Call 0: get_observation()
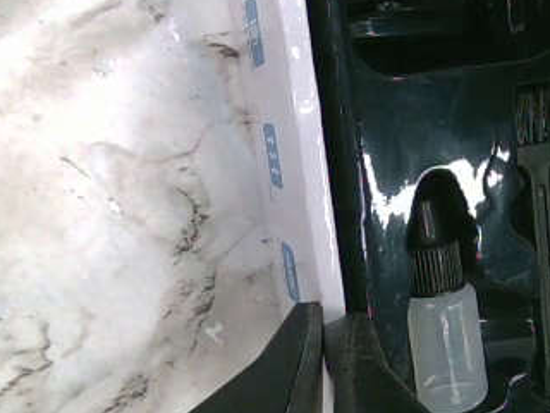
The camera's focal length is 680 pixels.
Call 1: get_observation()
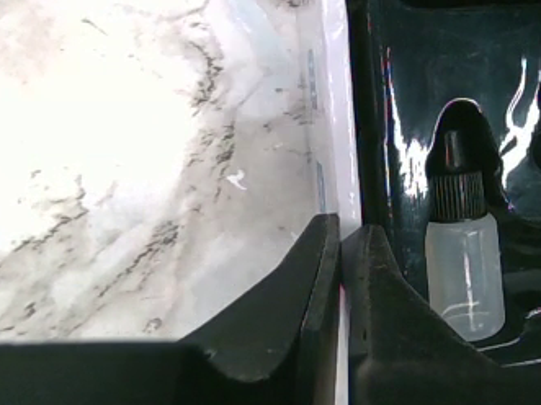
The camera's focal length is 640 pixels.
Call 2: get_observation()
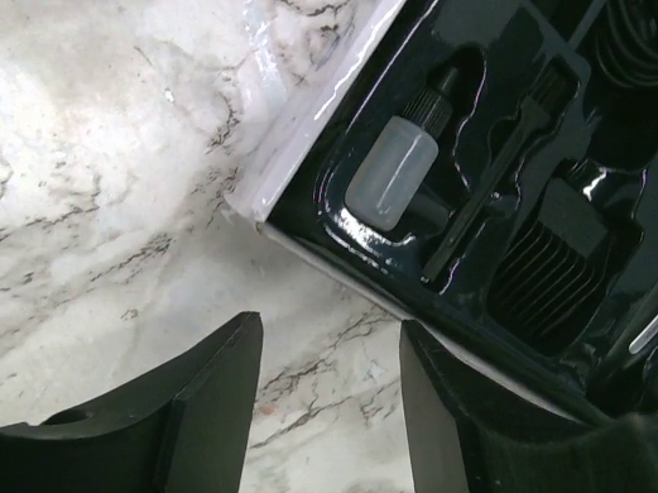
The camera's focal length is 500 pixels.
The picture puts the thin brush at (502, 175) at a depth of 0.159 m.
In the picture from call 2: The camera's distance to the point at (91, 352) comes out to 0.184 m.
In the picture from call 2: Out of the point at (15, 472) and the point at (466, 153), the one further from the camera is the point at (466, 153).
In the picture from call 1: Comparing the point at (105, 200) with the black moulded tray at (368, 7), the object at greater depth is the point at (105, 200).
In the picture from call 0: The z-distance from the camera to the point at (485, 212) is 0.159 m.
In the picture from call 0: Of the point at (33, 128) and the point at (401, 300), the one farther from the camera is the point at (33, 128).
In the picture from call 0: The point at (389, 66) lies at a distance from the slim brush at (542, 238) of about 0.058 m.
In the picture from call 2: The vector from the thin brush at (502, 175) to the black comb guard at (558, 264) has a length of 0.041 m.
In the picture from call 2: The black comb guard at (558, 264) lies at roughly 0.172 m from the camera.
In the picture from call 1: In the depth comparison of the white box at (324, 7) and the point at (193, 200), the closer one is the white box at (324, 7).
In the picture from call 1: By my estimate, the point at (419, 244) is 0.160 m from the camera.
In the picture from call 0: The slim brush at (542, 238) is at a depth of 0.163 m.
